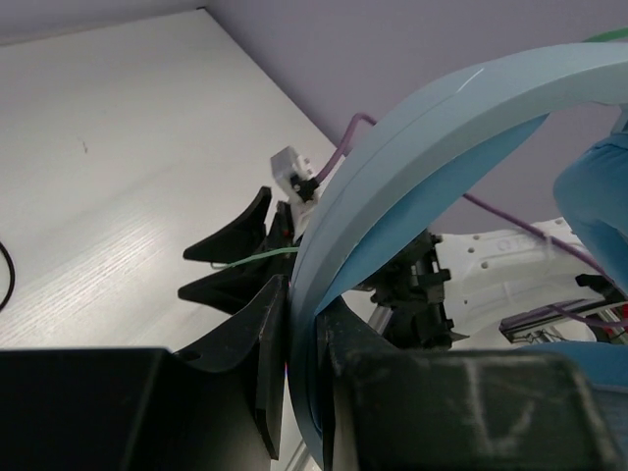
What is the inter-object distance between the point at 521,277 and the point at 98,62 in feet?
2.31

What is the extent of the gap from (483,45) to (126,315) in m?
0.69

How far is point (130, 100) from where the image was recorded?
0.63m

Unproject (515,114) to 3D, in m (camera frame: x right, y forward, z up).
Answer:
(0.045, 0.087, 0.029)

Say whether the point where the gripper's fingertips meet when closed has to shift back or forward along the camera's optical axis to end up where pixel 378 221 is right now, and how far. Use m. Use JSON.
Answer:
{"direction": "back", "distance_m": 0.044}

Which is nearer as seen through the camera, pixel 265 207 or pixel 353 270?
pixel 353 270

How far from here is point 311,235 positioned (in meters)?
0.11

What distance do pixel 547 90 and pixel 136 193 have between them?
570 millimetres

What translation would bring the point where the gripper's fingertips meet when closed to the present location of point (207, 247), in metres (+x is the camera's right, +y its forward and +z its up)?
(-0.115, 0.274, 0.009)

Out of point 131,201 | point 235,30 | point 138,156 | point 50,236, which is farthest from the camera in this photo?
point 235,30

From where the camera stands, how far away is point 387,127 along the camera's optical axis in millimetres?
102

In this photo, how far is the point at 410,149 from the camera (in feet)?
0.30

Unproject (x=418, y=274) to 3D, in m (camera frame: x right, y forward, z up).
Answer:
(0.110, 0.417, -0.036)

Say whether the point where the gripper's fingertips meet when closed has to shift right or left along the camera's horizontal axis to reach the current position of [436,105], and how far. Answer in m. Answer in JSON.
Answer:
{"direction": "right", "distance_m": 0.035}

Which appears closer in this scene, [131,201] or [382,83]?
[131,201]

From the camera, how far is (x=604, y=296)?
17.37 inches

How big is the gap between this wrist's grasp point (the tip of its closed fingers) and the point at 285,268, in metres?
0.21

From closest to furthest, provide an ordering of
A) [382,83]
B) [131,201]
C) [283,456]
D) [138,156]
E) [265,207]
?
1. [265,207]
2. [283,456]
3. [131,201]
4. [138,156]
5. [382,83]

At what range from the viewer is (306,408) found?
0.398ft

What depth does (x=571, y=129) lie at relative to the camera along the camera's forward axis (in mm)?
643

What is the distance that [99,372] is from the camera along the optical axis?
0.03m

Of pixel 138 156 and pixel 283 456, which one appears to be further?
pixel 138 156

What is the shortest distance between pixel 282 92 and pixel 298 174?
0.60 m

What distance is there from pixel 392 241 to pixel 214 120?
2.205 ft

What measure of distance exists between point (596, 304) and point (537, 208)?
20.0 centimetres

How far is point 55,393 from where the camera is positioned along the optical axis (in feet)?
0.10

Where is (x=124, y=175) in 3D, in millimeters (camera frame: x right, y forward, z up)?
(-284, 562, 97)
